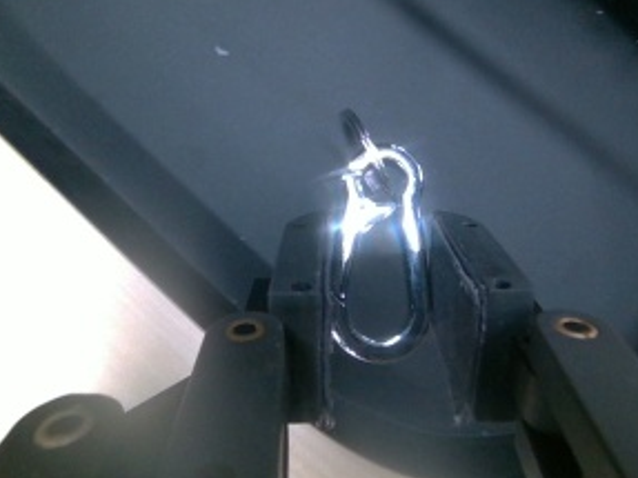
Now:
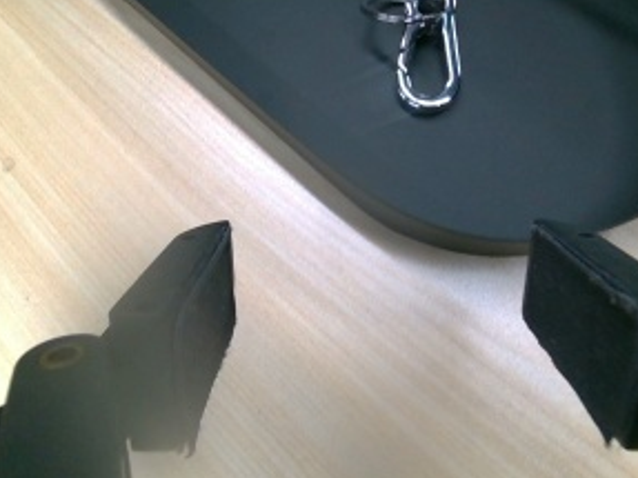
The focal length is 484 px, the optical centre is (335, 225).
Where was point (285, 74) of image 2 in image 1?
[224, 213]
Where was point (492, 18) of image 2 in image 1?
[472, 148]
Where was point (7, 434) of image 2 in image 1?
on the gripper
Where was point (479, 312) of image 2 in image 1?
out of view
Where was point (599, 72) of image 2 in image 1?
[590, 223]
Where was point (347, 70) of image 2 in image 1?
[299, 210]
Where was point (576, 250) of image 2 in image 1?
on the gripper
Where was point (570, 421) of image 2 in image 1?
out of view
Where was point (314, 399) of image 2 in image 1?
out of view
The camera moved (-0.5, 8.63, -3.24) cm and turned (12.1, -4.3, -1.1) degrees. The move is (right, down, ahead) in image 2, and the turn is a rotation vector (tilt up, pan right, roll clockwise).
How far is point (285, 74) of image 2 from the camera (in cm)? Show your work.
Same point in image 1: (224, 213)
Lens distortion: small
Without the rotation = (224, 213) rotated by (-12.1, 4.3, 1.1) degrees = (260, 314)
Disparity in y = 314 - 74 = 240 px
Pixels from centre = 314 - 225 = 89 px
Depth = (focal length * move down - pixels from centre * move ahead) / disparity = (484 * 8.63 - 89 * (-3.24)) / 240 = (4176.92 - (-288.36)) / 240 = 4465.28 / 240 = 18.6 cm
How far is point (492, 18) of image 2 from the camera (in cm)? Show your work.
Same point in image 1: (472, 148)
Lens distortion: small
Without the rotation = (472, 148) rotated by (-12.1, 4.3, 1.1) degrees = (511, 253)
Disparity in y = 253 - 18 = 235 px
Pixels from centre = 253 - 225 = 28 px
Depth = (focal length * move down - pixels from centre * move ahead) / disparity = (484 * 8.63 - 28 * (-3.24)) / 235 = (4176.92 - (-90.72)) / 235 = 4267.64 / 235 = 18.2 cm
